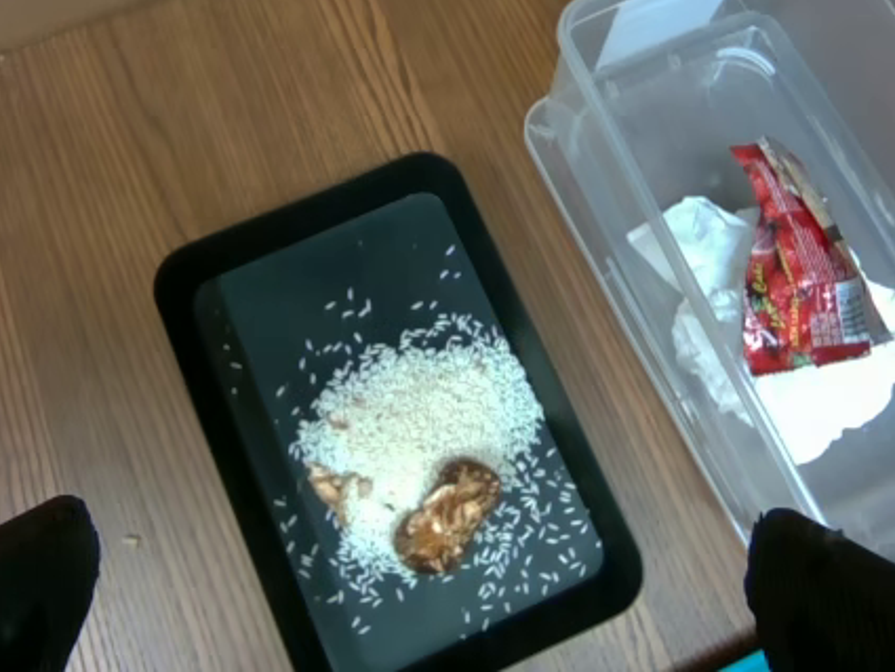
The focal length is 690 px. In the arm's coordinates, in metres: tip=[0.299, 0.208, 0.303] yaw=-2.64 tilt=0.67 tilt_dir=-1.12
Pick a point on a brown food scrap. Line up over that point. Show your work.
Brown food scrap: at (434, 534)
Spot straight below the gripper: (399, 467)
Offset right in the image ~ 0.021 m
Offset up in the image ~ -0.035 m
Image right, in the arm's axes = (cos(yaw), sin(yaw)) = (cos(-2.64), sin(-2.64)) = (-0.877, -0.481)
Image up, in the arm's axes = (-sin(yaw), cos(yaw)) = (0.481, -0.877)
Move = offset right * image right + offset up * image up = 0.021 * (-0.877, -0.481) + (-0.035) * (0.481, -0.877) = (-0.035, 0.021) m
New position = tip + move = (0.299, 0.208) + (-0.035, 0.021) = (0.264, 0.229) m
Distance to move = sqrt((-0.035)**2 + 0.021**2) = 0.041 m
Lined up before moving (within 0.02 m)? 0.041 >= 0.02, so no
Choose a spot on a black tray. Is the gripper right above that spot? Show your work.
Black tray: at (369, 239)
Spot straight below the gripper: (399, 467)
Offset right in the image ~ -0.022 m
Offset up in the image ~ 0.137 m
Image right, in the arm's axes = (cos(yaw), sin(yaw)) = (cos(-2.64), sin(-2.64)) = (-0.877, -0.481)
Image up, in the arm's axes = (-sin(yaw), cos(yaw)) = (0.481, -0.877)
Move = offset right * image right + offset up * image up = -0.022 * (-0.877, -0.481) + 0.137 * (0.481, -0.877) = (0.085, -0.110) m
New position = tip + move = (0.299, 0.208) + (0.085, -0.110) = (0.384, 0.098) m
Distance to move = sqrt(0.085**2 + (-0.110)**2) = 0.139 m
Lined up (within 0.02 m)? 0.139 >= 0.02, so no
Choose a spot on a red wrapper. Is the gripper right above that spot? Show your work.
Red wrapper: at (813, 323)
Spot straight below the gripper: (399, 467)
Offset right in the image ~ 0.216 m
Offset up in the image ~ 0.078 m
Image right, in the arm's axes = (cos(yaw), sin(yaw)) = (cos(-2.64), sin(-2.64)) = (-0.877, -0.481)
Image up, in the arm's axes = (-sin(yaw), cos(yaw)) = (0.481, -0.877)
Move = offset right * image right + offset up * image up = 0.216 * (-0.877, -0.481) + 0.078 * (0.481, -0.877) = (-0.152, -0.172) m
New position = tip + move = (0.299, 0.208) + (-0.152, -0.172) = (0.147, 0.036) m
Distance to move = sqrt((-0.152)**2 + (-0.172)**2) = 0.230 m
Lined up (within 0.02 m)? 0.230 >= 0.02, so no
